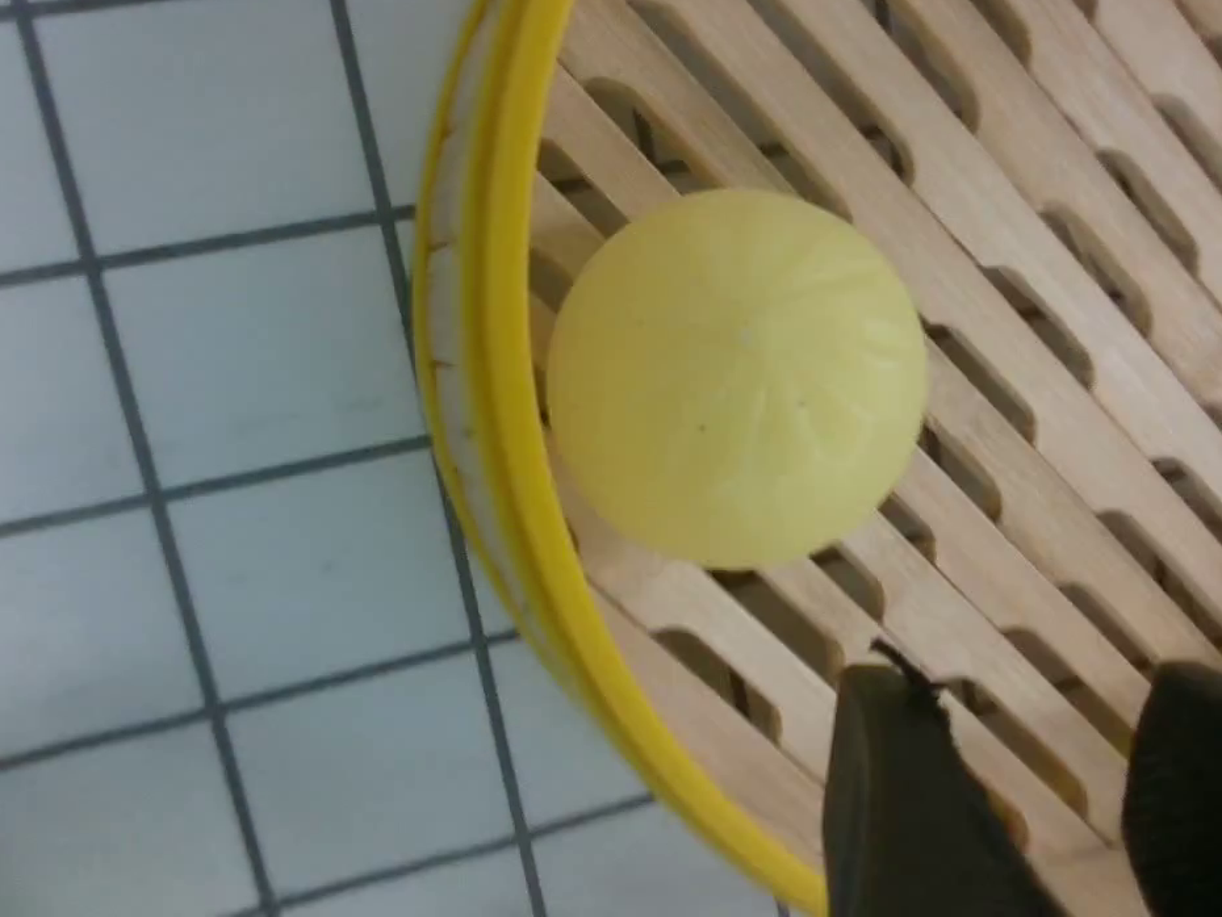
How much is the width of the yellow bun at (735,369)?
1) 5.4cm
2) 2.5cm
1
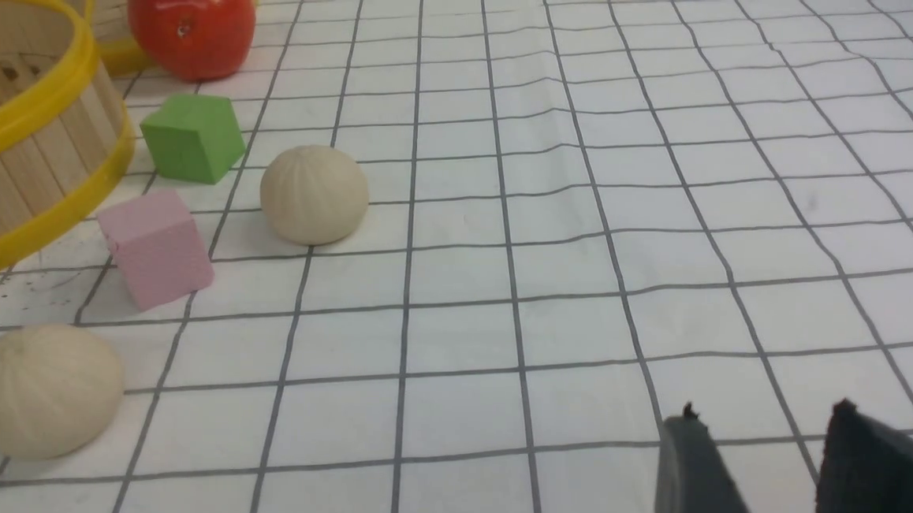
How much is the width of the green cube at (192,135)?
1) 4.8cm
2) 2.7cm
1
